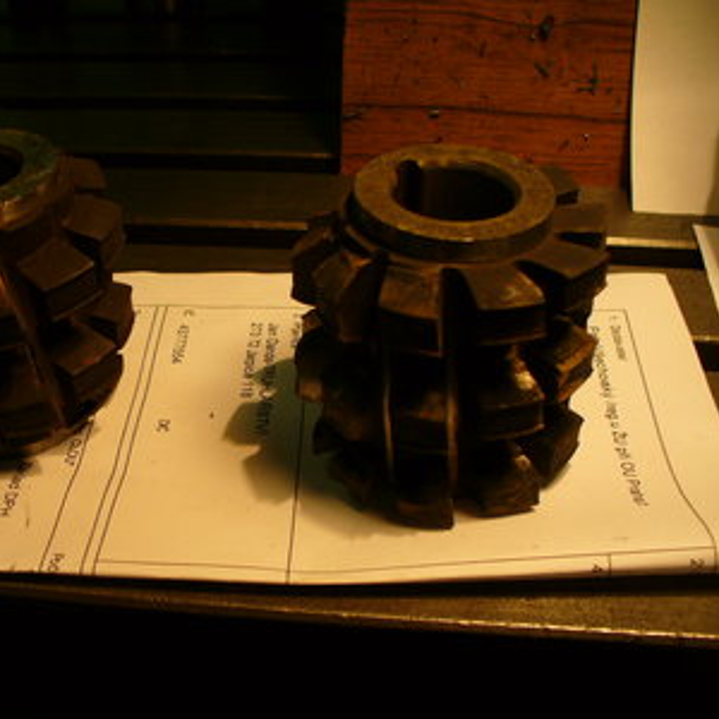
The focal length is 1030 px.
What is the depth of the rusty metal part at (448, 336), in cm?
22.4
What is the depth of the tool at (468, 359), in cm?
22.4
